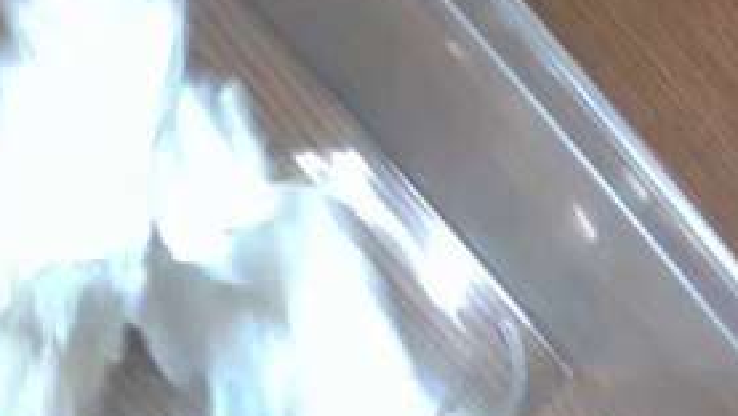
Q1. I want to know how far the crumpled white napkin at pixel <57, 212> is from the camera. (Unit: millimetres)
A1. 280mm

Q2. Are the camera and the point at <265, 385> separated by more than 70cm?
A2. no

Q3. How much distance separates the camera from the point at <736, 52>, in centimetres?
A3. 36.9cm

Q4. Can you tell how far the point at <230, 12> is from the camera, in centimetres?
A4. 30.7cm

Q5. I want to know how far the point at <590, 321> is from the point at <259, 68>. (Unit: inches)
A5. 5.5in

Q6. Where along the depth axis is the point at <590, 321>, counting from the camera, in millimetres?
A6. 304mm

